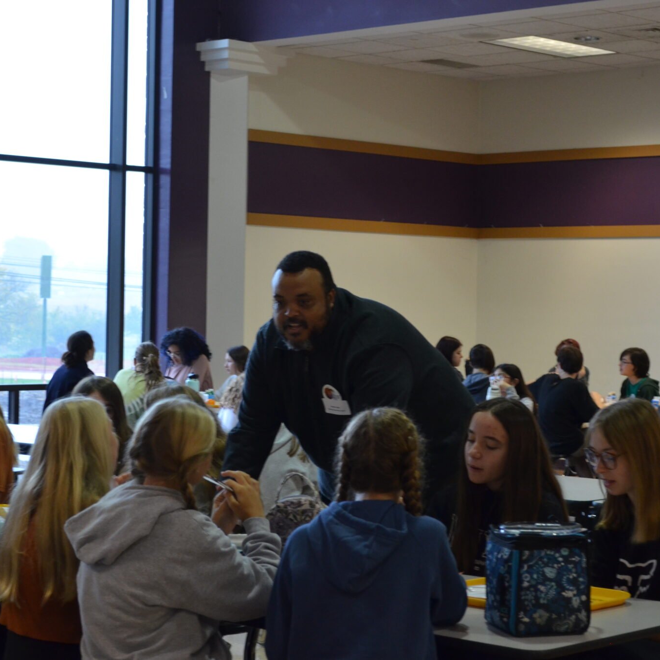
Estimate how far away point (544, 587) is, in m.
2.486
